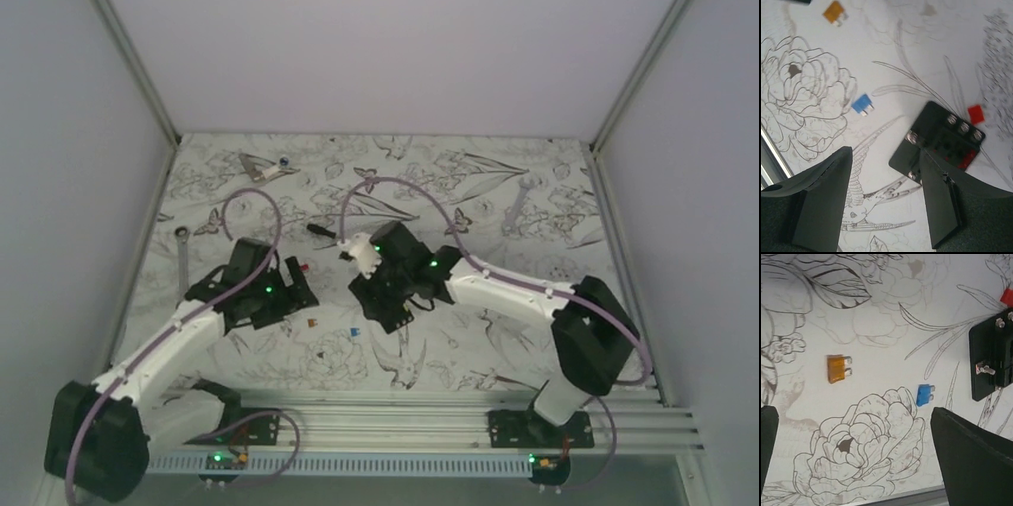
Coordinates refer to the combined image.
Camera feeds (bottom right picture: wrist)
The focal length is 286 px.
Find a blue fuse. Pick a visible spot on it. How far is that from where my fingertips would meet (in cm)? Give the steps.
Where the fingertips would meet: at (844, 412), depth: about 15.0 cm
Blue fuse: at (925, 395), depth: about 26.3 cm
Ahead = object depth - fingertip depth = 26.3 - 15.0 = 11.3 cm
Right of the fingertips: about 7.0 cm
Down from the fingertips: about -0.2 cm
Total distance = sqrt(ahead^2 + right^2 + down^2) = sqrt(11.3^2 + 7.0^2 + (-0.2)^2) = 13.3 cm
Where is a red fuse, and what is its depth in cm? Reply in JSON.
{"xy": [1008, 296], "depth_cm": 25.8}
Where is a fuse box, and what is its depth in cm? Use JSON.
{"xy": [1005, 359], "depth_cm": 26.4}
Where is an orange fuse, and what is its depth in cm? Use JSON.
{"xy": [837, 368], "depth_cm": 21.0}
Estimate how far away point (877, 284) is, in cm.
19.9
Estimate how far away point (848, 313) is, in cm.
19.9
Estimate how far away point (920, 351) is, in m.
0.24
